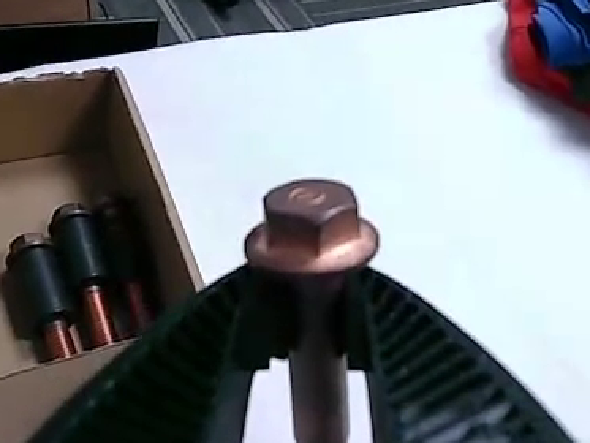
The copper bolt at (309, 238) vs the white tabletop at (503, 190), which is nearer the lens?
Weighing the copper bolt at (309, 238) against the white tabletop at (503, 190) for camera distance, the nearer is the copper bolt.
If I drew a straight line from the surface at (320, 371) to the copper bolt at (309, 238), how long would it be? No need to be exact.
The actual distance between the surface at (320, 371) and the copper bolt at (309, 238) is close to 3 centimeters.
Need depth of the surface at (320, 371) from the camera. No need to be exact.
The surface at (320, 371) lies at roughly 13 centimeters from the camera.
